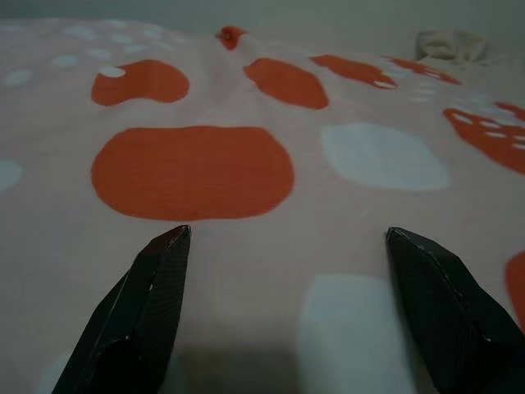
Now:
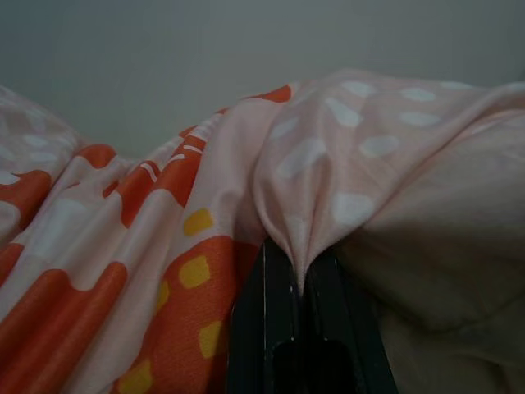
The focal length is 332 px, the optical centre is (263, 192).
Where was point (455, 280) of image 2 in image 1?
out of view
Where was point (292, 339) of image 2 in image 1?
on the gripper
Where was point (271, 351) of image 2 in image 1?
on the gripper
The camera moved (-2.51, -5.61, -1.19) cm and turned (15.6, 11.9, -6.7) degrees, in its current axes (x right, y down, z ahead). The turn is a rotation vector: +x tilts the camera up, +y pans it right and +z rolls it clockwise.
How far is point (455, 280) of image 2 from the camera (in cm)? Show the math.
Same point in image 1: out of view, so can't triangulate
Depth ≈ 8.0 cm
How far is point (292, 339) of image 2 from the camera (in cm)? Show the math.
Same point in image 1: it moves with the camera, so can't triangulate
Depth ≈ 6.4 cm
